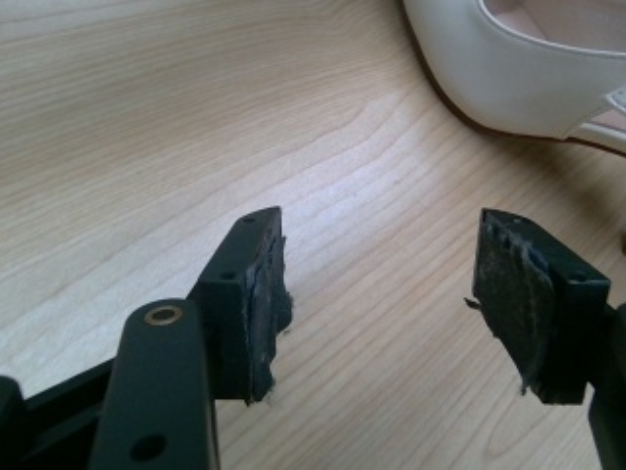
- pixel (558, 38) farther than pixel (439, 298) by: 4.6cm
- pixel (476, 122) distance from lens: 19.3cm
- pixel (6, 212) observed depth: 13.2cm
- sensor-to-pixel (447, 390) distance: 14.3cm
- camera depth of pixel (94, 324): 12.6cm
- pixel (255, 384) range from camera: 8.1cm
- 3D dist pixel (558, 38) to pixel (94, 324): 23.4cm
